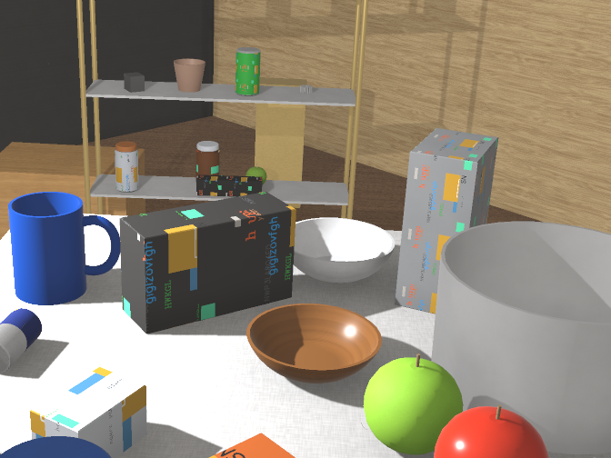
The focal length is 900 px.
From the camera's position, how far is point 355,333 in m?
0.822

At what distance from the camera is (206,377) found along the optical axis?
0.773 m

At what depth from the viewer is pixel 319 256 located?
3.317 ft

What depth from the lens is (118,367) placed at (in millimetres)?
779

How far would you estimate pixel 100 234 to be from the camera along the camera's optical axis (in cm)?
104.8

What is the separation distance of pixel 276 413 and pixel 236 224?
201 mm

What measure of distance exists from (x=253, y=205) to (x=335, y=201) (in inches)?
64.51

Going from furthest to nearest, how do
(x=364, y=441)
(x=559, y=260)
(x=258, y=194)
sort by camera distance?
(x=258, y=194) > (x=559, y=260) > (x=364, y=441)

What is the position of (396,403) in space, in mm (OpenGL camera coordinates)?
(66, -127, -656)

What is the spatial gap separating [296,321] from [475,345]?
0.627ft

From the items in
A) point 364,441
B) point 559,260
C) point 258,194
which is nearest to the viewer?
point 364,441

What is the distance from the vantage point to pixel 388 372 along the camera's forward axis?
67.6cm

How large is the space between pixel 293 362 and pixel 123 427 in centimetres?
18.7

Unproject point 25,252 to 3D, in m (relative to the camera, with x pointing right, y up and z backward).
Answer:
(-0.272, -0.022, -0.859)

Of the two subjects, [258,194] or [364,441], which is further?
[258,194]

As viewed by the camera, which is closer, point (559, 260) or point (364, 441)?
point (364, 441)

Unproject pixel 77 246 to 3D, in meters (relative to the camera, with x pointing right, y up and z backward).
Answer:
(-0.225, -0.018, -0.878)

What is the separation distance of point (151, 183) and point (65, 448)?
7.148 ft

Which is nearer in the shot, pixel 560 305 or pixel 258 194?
pixel 560 305

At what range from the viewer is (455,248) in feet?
2.630

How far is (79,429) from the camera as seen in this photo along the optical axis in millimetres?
617

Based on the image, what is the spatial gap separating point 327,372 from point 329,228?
0.313 m

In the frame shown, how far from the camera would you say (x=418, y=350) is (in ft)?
2.746
